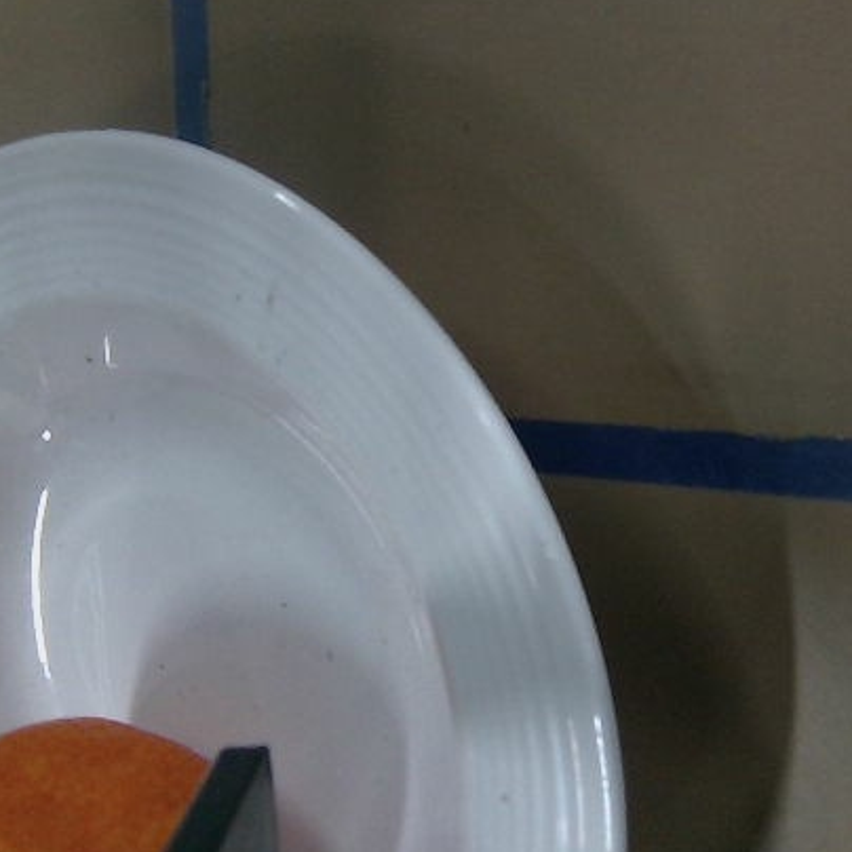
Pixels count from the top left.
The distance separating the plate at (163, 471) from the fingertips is 107 mm.
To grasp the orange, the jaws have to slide left.
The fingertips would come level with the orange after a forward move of 15 mm.
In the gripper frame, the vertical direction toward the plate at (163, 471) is up.
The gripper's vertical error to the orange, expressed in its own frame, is 15 mm down.
